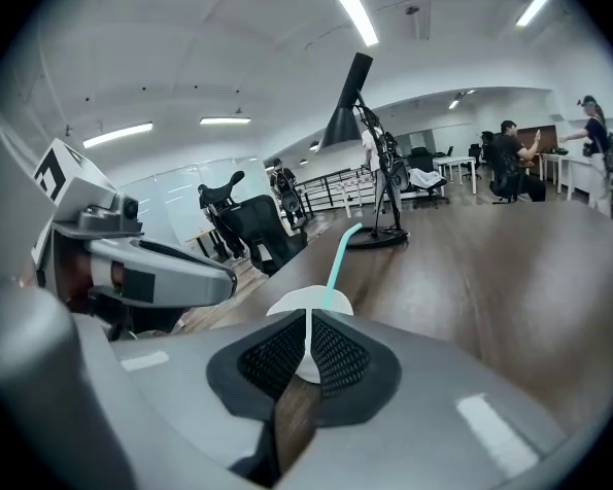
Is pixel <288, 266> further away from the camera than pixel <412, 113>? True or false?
false

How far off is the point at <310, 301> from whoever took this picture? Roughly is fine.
I'd estimate 19 cm.

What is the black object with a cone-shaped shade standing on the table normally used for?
It is a lamp, used to light up a work area.

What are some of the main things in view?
Gripper, wooden table, black lamp, office chairs, people

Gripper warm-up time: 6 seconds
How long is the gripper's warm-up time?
6 seconds

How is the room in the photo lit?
It is brightly lit by long white ceiling lights.

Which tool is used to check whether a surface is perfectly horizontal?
A spirit level

